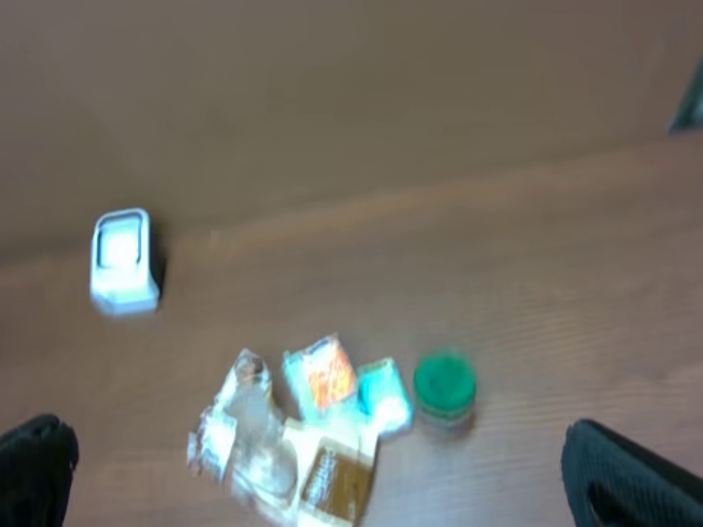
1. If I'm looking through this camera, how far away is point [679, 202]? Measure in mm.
~705 mm.
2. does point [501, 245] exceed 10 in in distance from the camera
Yes.
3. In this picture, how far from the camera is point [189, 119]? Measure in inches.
~26.4 in.
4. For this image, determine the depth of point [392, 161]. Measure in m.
~0.774 m.
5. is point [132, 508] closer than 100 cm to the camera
Yes.
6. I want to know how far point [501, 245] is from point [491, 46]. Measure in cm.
~26.4 cm.
